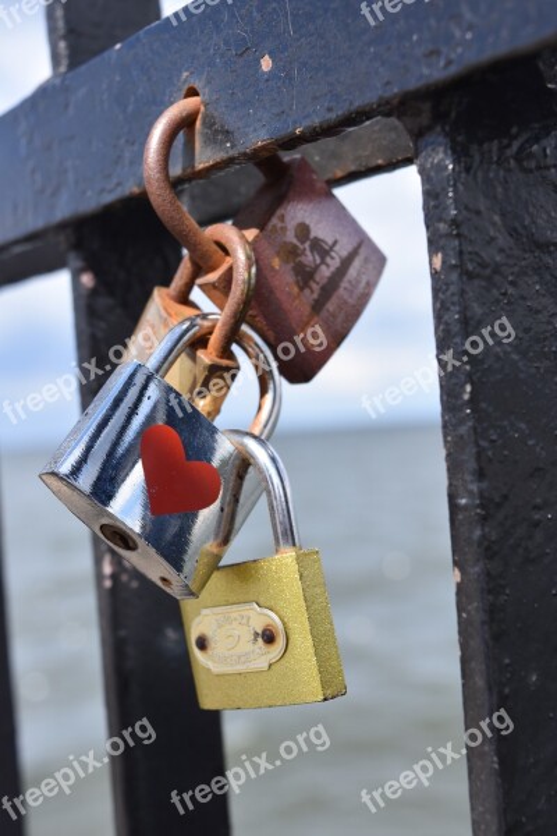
range to the gold padlock near column 265, row 615 (millimetres): 394
point-to-point distance the red heart sticker near column 176, row 474–the rusty brown padlock near column 284, row 255 (millimetres): 71
the silver padlock near column 121, row 473 depth (millimetres): 370
the metal shackle loop near column 166, row 188 distance from viewpoint (millimetres): 392
viewer distance to the rusty brown padlock near column 284, row 255 (millimetres): 408
viewer distance to pixel column 84, row 271 (millimetres): 458
dist the gold padlock near column 265, row 615 to the silver padlock near column 121, row 473 (millimetres): 54
farther item, pixel column 272, row 250 vs pixel column 3, row 223: pixel column 3, row 223
